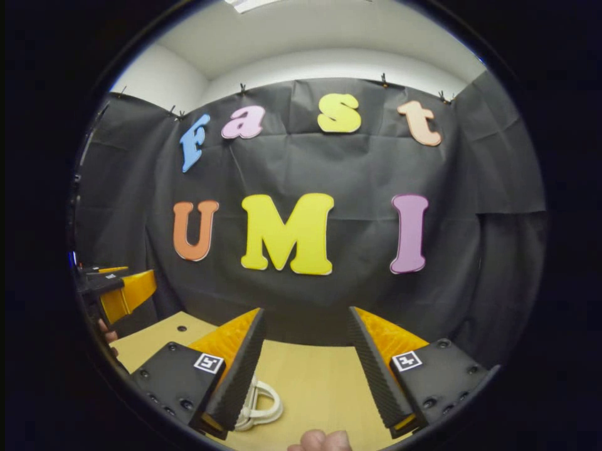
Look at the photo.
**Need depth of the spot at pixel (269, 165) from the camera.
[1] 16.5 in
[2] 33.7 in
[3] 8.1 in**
[2]

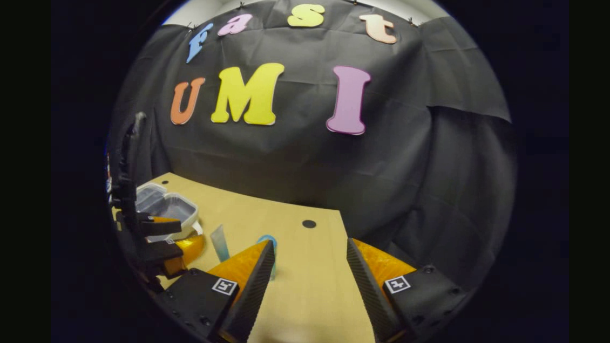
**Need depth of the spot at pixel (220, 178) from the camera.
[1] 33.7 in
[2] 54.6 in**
[1]

